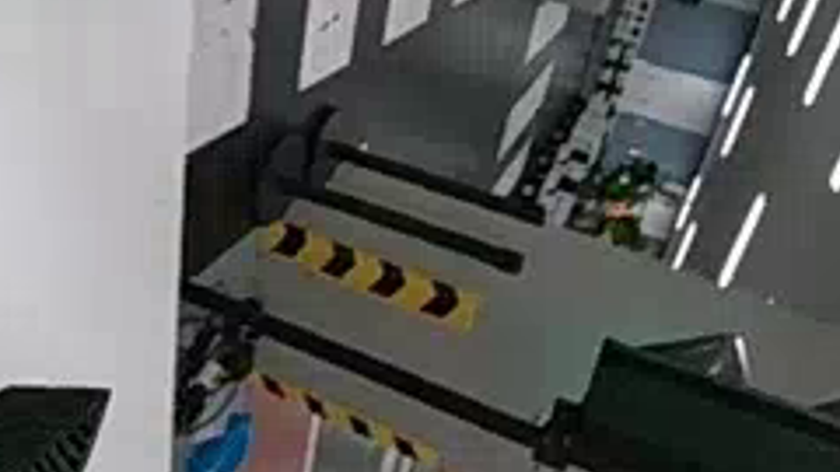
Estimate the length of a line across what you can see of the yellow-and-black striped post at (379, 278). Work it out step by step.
True size ≈ 77.5 cm
Edges: (264, 234), (473, 314)
Size in the image = √((473 − 264)² + (314 − 234)²) = 224 px
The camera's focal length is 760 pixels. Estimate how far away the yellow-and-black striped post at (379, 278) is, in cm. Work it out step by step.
Depth = focal length × true size ÷ size in the image = 760 × 77.5 ÷ 224 = 262.9 cm
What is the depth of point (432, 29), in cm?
380.1
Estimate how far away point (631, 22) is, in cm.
1420.3
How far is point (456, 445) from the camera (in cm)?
266.0
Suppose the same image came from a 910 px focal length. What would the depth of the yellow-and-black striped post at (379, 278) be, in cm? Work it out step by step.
Depth = focal length × true size ÷ size in the image = 910 × 77.5 ÷ 224 = 314.8 cm
